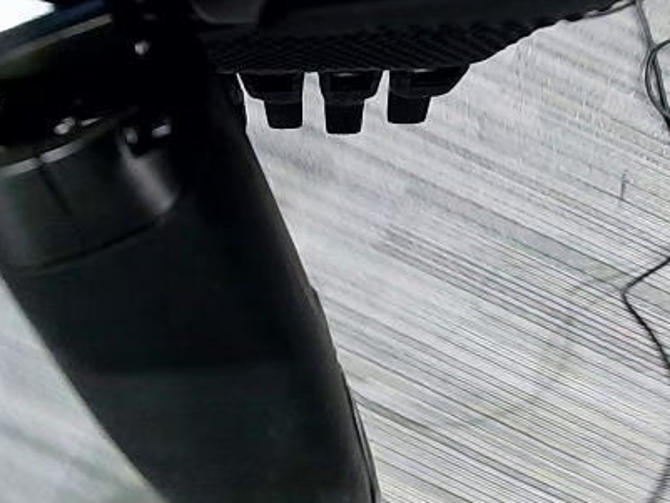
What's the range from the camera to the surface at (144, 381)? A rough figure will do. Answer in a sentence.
The surface at (144, 381) lies at roughly 62 mm from the camera.
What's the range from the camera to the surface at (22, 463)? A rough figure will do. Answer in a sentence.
Judging by eye, the surface at (22, 463) is 595 mm from the camera.
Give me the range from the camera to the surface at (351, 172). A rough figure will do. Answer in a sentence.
The distance between the lens and the surface at (351, 172) is 645 mm.
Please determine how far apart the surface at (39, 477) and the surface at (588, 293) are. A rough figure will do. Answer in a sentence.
The surface at (588, 293) lies at a distance from the surface at (39, 477) of about 706 mm.
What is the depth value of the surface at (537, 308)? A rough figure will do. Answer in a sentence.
Along the camera's viewing axis, the surface at (537, 308) is 643 mm out.
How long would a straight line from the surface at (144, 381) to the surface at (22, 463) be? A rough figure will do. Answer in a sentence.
The segment joining the surface at (144, 381) and the surface at (22, 463) has a length of 680 mm.
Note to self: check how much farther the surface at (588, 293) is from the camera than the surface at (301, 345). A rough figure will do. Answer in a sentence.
The surface at (588, 293) is farther from the camera than the surface at (301, 345) by 577 mm.
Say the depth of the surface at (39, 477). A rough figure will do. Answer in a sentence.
In this image, the depth of the surface at (39, 477) is roughly 595 mm.
